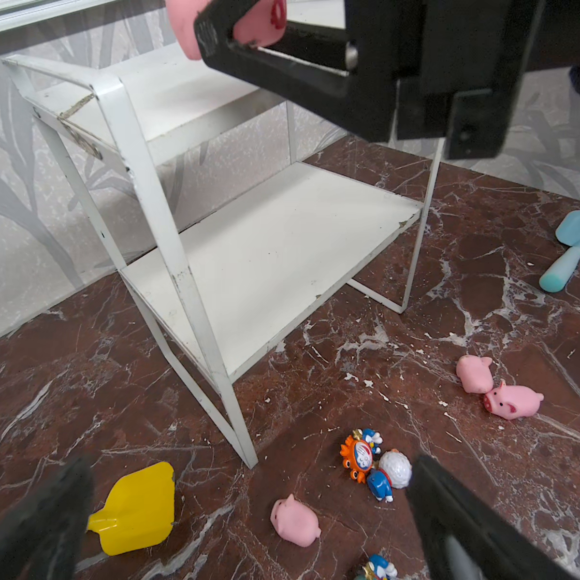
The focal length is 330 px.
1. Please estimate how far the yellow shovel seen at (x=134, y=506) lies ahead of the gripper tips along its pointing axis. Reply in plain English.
6.1 in ahead.
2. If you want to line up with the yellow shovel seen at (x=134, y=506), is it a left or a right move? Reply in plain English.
Left, no doubt.
